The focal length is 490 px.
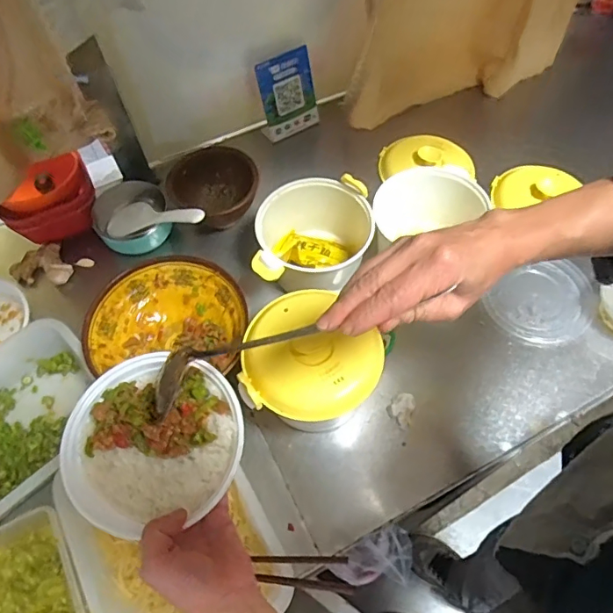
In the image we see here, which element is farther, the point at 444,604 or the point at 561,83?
the point at 444,604

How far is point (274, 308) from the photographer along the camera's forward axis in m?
0.640

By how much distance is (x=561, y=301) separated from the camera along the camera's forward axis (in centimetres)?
77.8

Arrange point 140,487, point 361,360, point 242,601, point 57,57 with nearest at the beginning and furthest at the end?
point 242,601 < point 140,487 < point 361,360 < point 57,57

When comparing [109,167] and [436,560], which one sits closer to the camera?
[109,167]

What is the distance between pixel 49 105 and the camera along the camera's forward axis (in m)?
0.670

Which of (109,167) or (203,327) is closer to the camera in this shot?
(203,327)

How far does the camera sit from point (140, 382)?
49.7 centimetres

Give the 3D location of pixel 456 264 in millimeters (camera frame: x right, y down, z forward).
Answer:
(107, -30, 349)

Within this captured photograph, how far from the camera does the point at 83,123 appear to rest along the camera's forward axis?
0.722m

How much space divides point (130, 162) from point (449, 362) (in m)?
0.634

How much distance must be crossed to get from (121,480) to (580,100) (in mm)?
1201

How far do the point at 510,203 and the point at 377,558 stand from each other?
65.0cm

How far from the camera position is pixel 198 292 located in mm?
760

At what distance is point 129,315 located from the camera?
0.736m

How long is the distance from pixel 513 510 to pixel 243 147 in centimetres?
112.4

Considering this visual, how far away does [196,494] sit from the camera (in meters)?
0.440

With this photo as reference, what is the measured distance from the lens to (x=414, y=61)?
1.003m

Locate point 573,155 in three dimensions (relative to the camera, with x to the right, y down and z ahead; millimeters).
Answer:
(544, -308, 997)

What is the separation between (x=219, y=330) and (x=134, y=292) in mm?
140

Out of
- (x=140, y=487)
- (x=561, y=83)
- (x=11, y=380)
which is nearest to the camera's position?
(x=140, y=487)

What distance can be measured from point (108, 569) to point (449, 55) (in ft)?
3.544

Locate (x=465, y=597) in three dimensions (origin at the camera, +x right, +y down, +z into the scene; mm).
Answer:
(361, 660, 1111)
